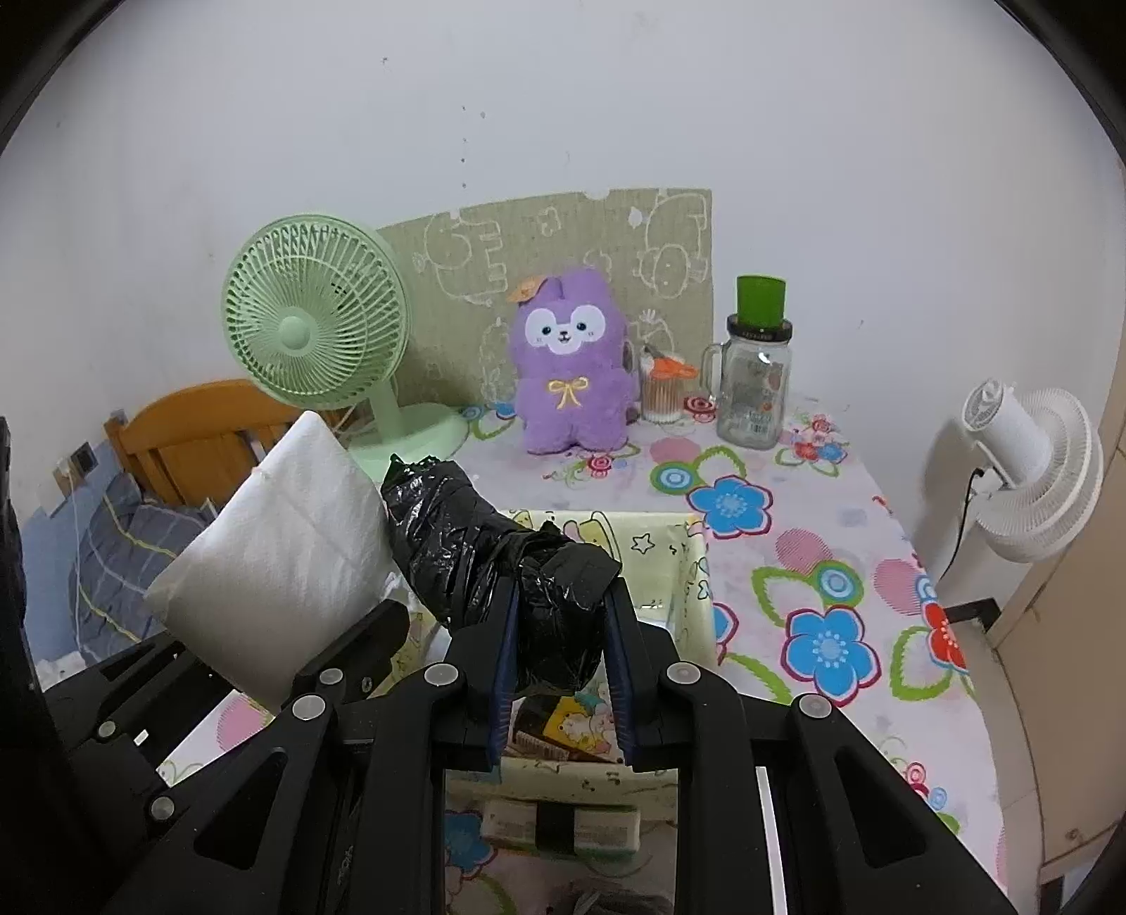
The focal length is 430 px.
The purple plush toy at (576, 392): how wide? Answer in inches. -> My estimate is 4.8 inches.
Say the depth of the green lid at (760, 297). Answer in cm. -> Roughly 36.5 centimeters.
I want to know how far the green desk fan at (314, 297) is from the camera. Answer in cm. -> About 32.5 centimeters.
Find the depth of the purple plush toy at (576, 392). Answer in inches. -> Its depth is about 17.9 inches.
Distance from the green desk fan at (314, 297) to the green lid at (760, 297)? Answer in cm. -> They're about 42.3 centimeters apart.
